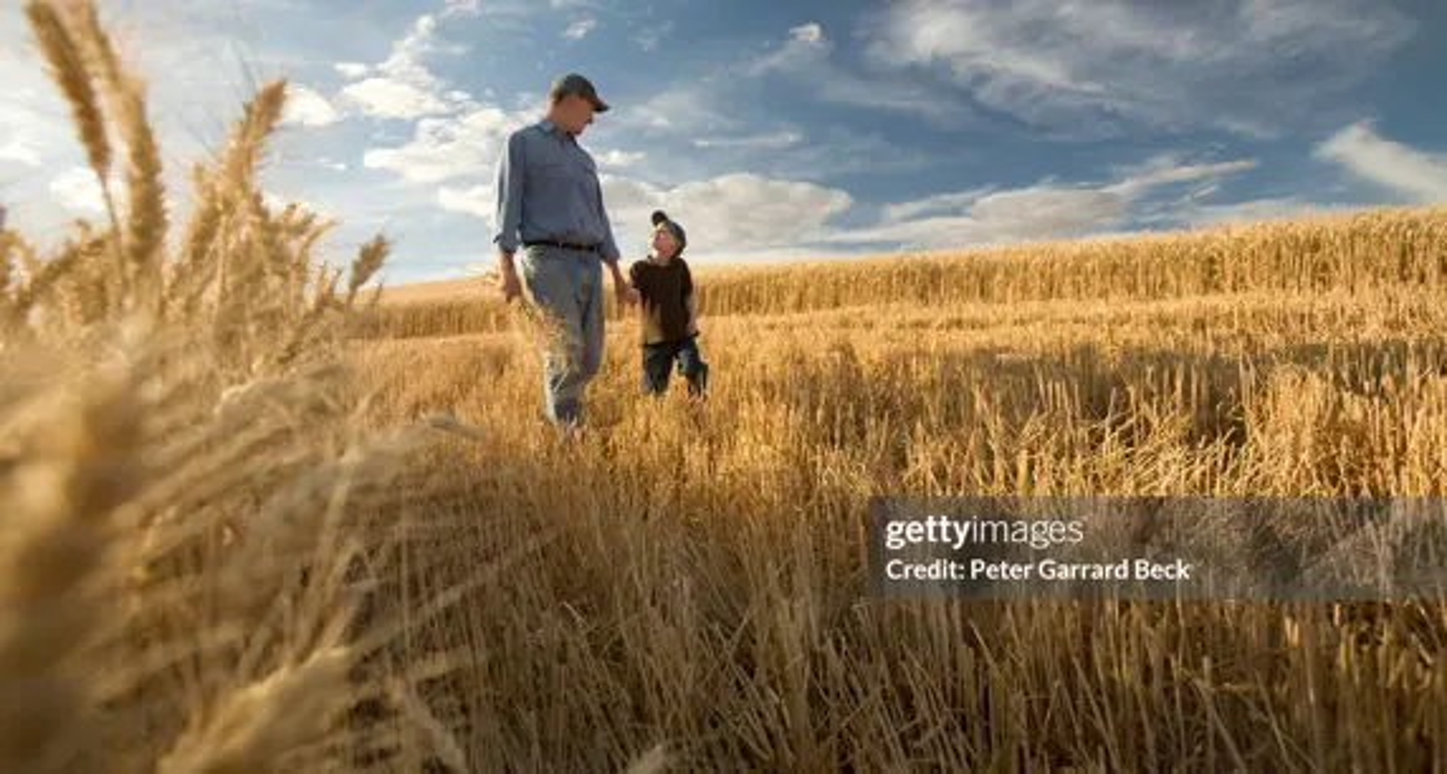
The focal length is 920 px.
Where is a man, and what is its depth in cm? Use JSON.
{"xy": [560, 239], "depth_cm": 421.9}
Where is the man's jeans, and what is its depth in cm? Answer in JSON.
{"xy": [570, 319], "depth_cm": 414.1}
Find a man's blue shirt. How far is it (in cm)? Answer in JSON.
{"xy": [550, 193], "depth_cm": 421.2}
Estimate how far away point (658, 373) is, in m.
5.488
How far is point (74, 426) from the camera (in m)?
0.951
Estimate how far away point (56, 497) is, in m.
0.949
